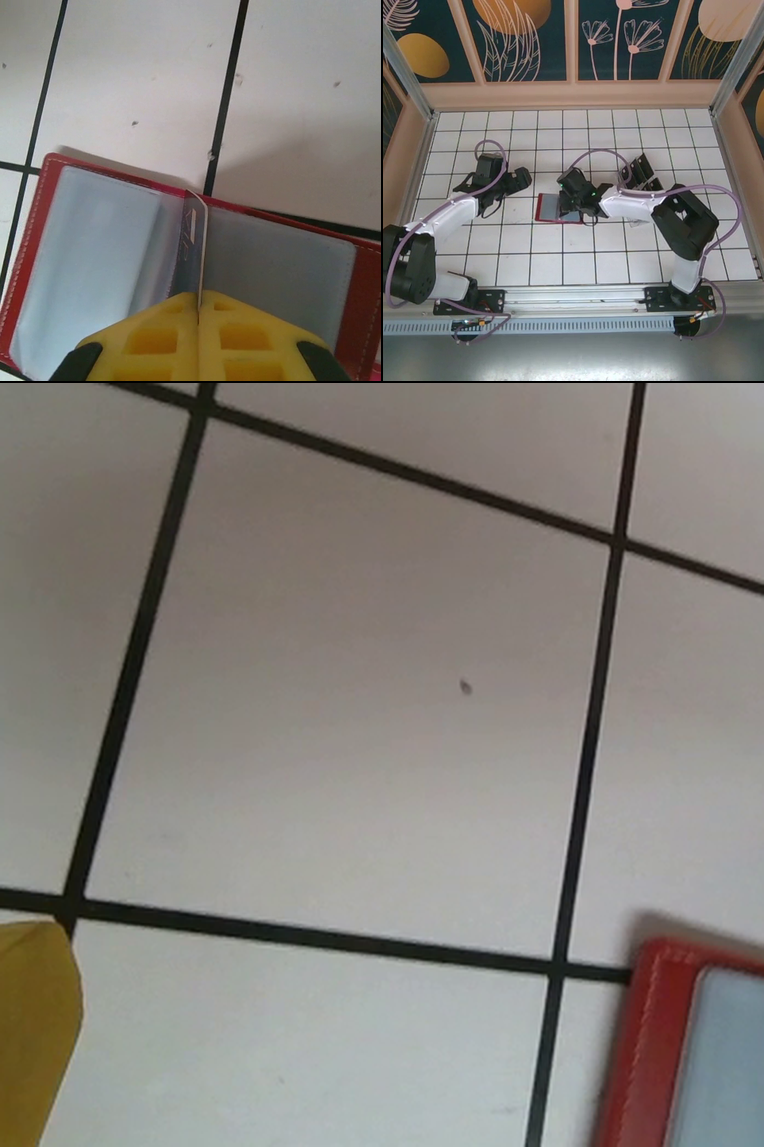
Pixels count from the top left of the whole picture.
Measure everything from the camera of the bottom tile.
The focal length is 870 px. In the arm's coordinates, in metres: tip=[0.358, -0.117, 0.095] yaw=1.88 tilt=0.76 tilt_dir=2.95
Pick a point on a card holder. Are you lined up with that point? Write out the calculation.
Card holder: at (758, 1065)
Going straight down, the gripper lands at: (318, 900)
Gap right in the image ~ 0.106 m
Gap up in the image ~ -0.042 m
Image right, in the arm's axes = (cos(yaw), sin(yaw)) = (cos(1.88), sin(1.88)) = (-0.304, 0.953)
Image up, in the arm's axes = (-sin(yaw), cos(yaw)) = (-0.953, -0.304)
Move = gap right * image right + gap up * image up = 0.106 * (-0.304, 0.953) + (-0.042) * (-0.953, -0.304) = (0.008, 0.114) m
New position = tip + move = (0.358, -0.117) + (0.008, 0.114) = (0.366, -0.003) m
Length of the move = sqrt(0.008**2 + 0.114**2) = 0.114 m
Lined up (within 0.02 m)? 0.114 >= 0.02, so no
